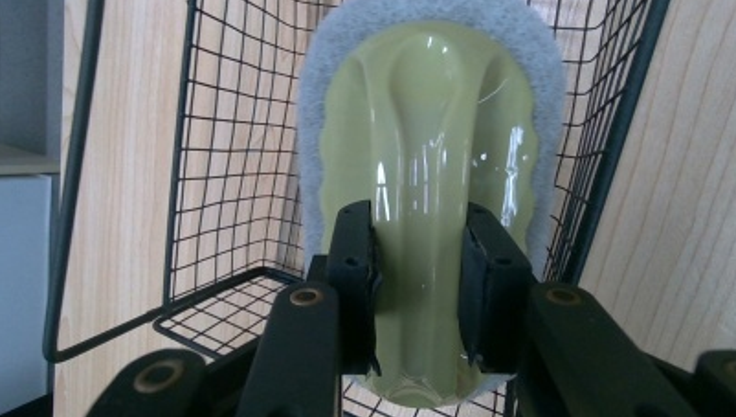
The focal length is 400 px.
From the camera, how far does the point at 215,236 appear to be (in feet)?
0.827

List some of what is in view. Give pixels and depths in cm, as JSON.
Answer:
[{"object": "pale green scrubber", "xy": [432, 175], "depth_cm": 8.7}]

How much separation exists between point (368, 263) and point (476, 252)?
0.023 m

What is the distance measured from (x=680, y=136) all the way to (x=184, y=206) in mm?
266

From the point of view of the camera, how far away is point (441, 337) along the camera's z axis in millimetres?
90

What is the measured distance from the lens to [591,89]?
16.6cm

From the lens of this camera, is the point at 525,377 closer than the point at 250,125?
Yes

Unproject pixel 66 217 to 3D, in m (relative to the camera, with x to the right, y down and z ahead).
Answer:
(-0.086, 0.003, 0.114)

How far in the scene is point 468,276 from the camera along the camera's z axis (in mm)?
85

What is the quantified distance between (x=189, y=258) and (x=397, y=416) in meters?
0.165

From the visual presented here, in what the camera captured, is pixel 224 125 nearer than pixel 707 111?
No

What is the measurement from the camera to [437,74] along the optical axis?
8.8 cm

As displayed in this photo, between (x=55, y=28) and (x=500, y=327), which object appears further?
(x=55, y=28)

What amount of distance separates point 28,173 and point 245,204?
3.846 ft

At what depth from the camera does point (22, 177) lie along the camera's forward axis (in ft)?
3.435

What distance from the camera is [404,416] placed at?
0.728 feet

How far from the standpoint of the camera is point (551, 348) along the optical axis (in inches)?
2.42

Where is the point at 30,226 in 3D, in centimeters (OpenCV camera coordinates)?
(-92.0, 5.0, 108.3)
